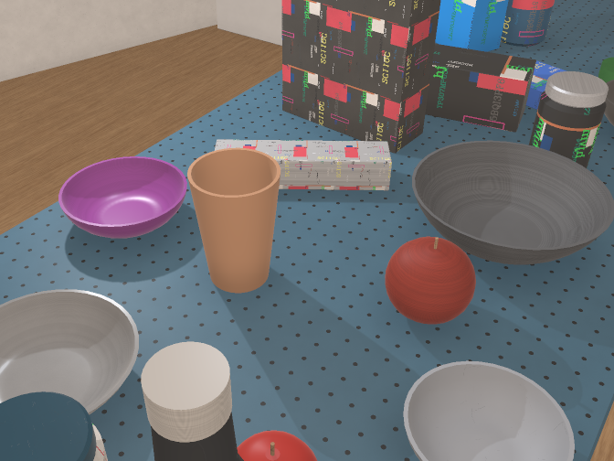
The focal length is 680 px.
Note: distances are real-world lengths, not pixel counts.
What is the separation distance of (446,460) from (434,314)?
0.12 metres

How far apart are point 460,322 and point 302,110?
38.8cm

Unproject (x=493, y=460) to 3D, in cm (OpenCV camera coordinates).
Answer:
(12.7, 15.7, 46.8)

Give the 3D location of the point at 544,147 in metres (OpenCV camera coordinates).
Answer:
(0.251, -0.088, 0.727)

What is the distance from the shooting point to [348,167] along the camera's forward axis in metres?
0.72

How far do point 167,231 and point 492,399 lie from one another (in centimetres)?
34.6

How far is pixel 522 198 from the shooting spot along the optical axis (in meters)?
0.71

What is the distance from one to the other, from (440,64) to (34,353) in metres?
0.57

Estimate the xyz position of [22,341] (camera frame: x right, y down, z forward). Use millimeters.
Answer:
(-229, 89, 538)

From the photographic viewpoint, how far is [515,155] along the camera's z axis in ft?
2.36

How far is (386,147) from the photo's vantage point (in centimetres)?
74.0

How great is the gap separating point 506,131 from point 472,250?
299 mm

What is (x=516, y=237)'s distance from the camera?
2.197 feet

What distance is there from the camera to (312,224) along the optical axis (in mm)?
687

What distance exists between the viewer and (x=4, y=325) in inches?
21.06

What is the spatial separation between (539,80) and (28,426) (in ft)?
2.56

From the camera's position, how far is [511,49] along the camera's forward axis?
1.06 meters

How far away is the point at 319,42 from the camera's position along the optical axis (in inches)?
31.24
